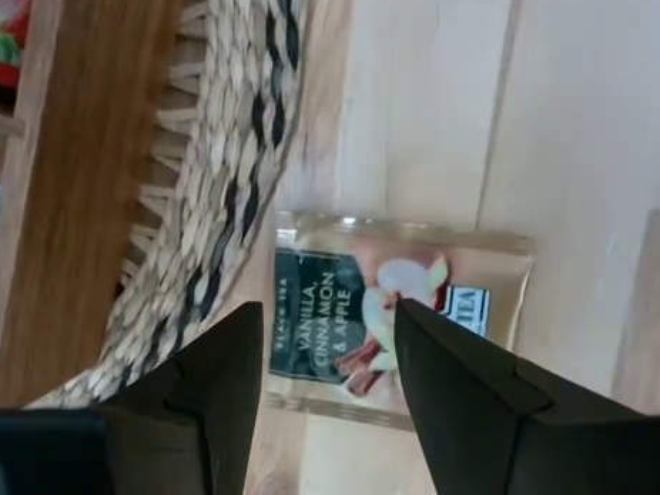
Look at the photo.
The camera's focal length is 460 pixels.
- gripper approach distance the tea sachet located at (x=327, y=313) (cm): 3.4
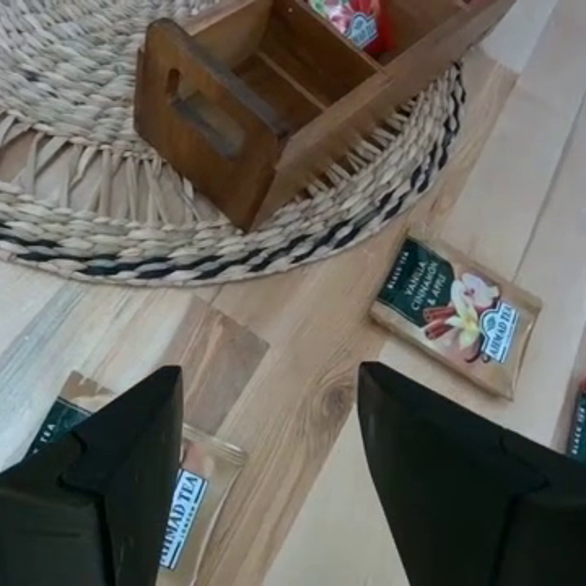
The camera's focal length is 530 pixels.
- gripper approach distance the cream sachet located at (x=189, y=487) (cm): 6.3
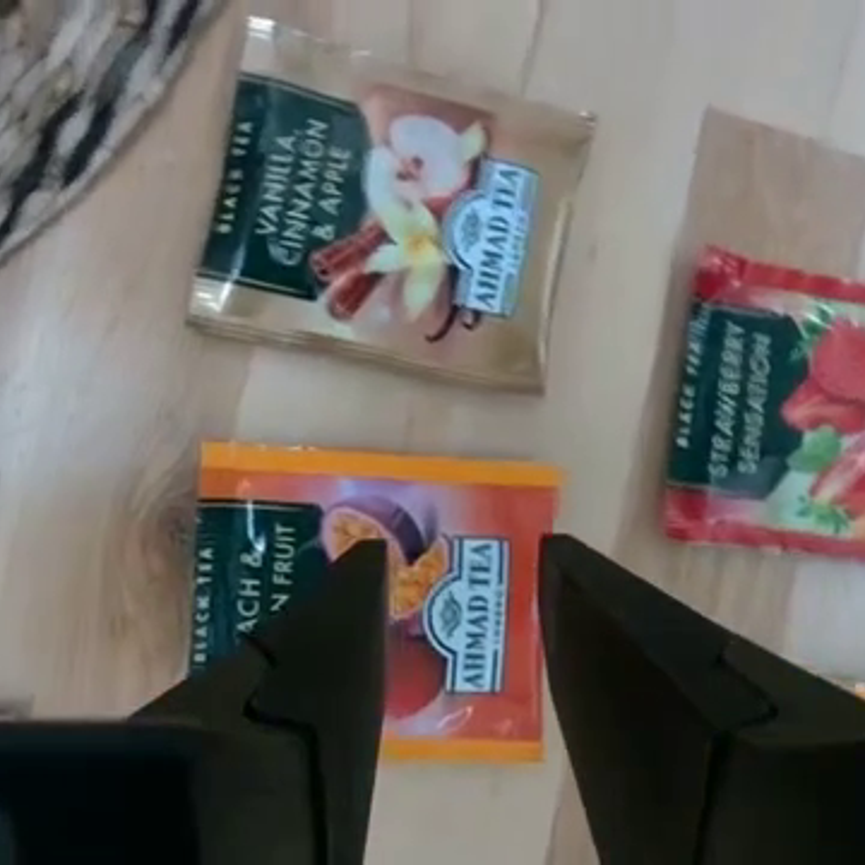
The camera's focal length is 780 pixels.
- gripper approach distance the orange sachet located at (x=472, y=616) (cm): 4.8
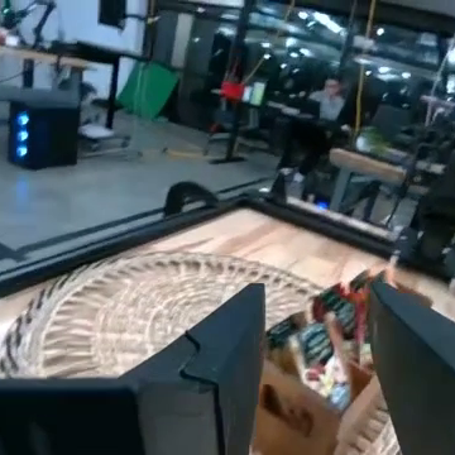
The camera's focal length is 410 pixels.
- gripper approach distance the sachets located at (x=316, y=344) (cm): 15.6
